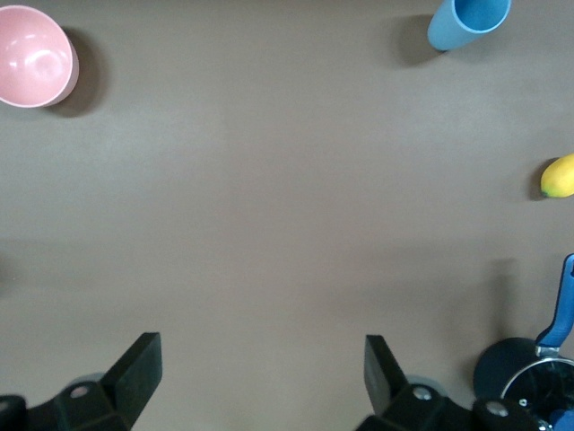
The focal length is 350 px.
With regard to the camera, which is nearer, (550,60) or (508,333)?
(550,60)

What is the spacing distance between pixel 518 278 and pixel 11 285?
0.875 m

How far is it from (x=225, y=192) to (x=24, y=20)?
384 mm

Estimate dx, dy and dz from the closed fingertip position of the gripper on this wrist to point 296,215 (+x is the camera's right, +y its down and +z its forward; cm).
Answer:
(2.3, -6.1, 41.7)

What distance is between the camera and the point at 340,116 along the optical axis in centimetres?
56.3

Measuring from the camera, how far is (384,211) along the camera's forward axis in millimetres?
585

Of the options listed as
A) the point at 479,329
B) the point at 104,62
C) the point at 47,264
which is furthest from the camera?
the point at 479,329

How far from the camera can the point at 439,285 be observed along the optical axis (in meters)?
0.606

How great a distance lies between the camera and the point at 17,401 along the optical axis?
10.3 cm

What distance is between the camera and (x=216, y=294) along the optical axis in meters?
0.593

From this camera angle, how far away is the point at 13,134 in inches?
21.57

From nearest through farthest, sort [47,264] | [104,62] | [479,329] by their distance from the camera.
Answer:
[104,62], [47,264], [479,329]

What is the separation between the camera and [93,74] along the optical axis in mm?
542

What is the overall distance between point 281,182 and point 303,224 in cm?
7.8

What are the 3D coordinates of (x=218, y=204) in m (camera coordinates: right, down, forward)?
(-0.117, -0.021, 0.574)

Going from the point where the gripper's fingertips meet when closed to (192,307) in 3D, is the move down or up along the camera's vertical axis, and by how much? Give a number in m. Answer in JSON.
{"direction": "down", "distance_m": 0.096}

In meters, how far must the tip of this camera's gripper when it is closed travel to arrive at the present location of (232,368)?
0.502

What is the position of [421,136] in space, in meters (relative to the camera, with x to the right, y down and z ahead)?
(0.220, -0.134, 0.572)

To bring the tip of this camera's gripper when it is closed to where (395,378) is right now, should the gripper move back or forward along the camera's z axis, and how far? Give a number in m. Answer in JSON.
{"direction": "back", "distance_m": 0.049}

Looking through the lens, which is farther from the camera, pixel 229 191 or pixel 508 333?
pixel 508 333

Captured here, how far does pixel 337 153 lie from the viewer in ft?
1.872

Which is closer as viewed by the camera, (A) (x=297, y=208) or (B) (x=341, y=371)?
(A) (x=297, y=208)

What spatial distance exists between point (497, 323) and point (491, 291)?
0.205ft

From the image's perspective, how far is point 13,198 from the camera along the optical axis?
0.560m

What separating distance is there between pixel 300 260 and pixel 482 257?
319 mm

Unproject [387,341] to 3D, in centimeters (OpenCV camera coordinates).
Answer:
(17.4, 22.2, 61.6)

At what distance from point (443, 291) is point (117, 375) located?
1.958ft
